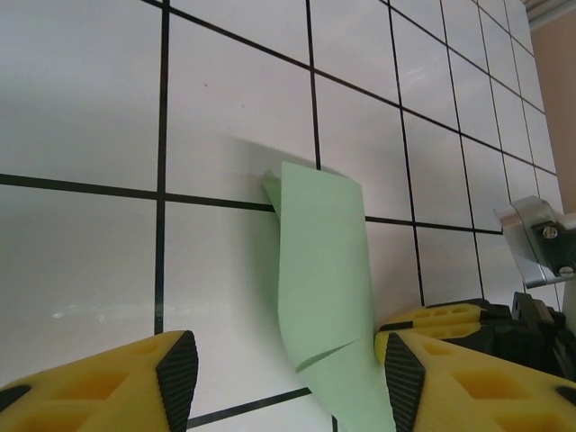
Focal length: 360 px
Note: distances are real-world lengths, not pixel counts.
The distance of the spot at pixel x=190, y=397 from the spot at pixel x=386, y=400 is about 17.6 cm.
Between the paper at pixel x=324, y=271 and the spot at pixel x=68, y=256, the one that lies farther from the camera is the paper at pixel x=324, y=271.
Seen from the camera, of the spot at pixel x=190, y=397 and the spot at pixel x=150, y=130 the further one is the spot at pixel x=150, y=130.
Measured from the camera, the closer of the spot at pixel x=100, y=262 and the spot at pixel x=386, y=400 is the spot at pixel x=100, y=262.
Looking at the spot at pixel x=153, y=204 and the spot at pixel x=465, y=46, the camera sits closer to the spot at pixel x=153, y=204.
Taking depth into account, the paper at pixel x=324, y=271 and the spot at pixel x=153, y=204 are 10.5 cm apart.
